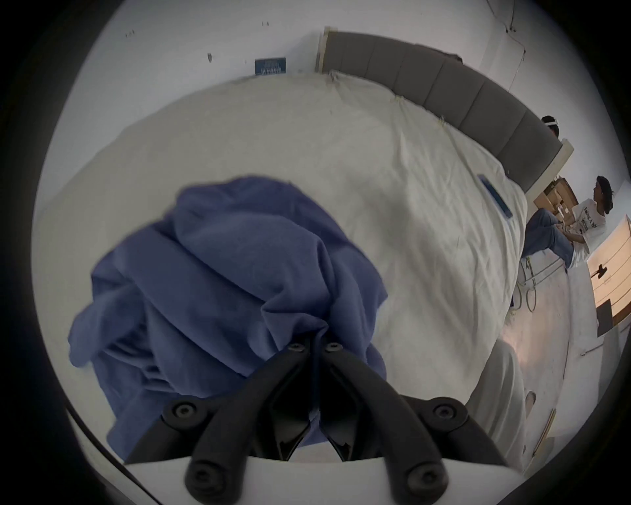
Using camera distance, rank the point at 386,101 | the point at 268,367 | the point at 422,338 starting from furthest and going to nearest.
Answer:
the point at 386,101, the point at 422,338, the point at 268,367

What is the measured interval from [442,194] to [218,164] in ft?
1.268

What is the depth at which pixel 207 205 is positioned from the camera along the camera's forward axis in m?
0.181

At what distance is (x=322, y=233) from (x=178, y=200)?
0.595 ft

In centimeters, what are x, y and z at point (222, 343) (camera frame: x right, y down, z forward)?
(-7.8, 7.6, 13.2)

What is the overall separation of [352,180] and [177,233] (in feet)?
0.782

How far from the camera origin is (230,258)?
149 millimetres

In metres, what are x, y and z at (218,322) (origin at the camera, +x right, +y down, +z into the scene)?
(-0.083, 0.059, 0.139)

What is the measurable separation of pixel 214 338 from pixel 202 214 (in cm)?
12.8

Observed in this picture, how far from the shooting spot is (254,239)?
0.494 feet

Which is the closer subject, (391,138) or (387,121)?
(391,138)

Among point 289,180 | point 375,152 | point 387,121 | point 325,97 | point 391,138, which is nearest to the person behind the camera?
point 289,180

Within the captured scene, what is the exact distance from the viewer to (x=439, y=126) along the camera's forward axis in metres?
0.437

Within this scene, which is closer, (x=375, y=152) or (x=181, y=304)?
(x=181, y=304)

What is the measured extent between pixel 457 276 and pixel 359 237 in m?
0.151

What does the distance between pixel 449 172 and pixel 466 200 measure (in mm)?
85

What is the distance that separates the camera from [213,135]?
0.281 metres

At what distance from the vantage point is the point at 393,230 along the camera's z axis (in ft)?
0.734

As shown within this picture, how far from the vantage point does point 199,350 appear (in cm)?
13.3

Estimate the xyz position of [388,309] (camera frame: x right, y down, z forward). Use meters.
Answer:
(0.075, 0.058, 0.177)

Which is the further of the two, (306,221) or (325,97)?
(325,97)

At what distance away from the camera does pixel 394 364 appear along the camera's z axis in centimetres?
15.2

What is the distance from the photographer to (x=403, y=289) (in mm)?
189
